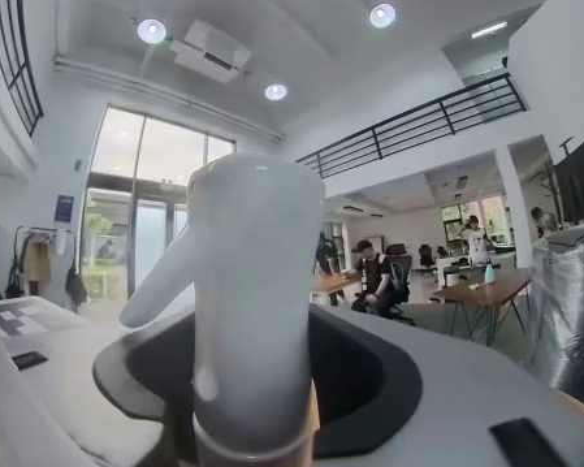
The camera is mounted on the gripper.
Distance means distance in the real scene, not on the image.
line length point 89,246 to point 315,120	7.69 metres
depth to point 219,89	5.01 metres
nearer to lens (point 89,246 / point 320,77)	Point 89,246
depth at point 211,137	5.78 metres
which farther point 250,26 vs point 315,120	Point 315,120
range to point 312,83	5.64 metres
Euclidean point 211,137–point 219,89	1.66 metres
